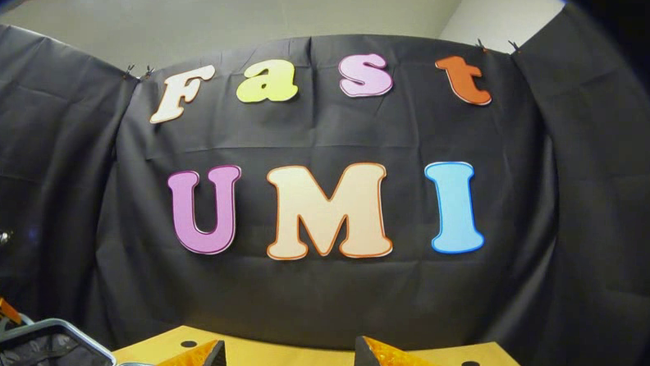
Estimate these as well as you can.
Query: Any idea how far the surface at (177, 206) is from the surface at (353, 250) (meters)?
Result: 0.608 m.
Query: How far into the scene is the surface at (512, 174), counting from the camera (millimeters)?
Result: 717 mm.
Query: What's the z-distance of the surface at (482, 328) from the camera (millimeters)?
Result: 613 mm.
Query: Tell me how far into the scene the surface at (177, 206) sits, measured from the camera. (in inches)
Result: 31.4 in.
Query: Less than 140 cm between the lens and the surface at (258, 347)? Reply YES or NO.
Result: YES.
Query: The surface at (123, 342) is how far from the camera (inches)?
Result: 26.0 in.
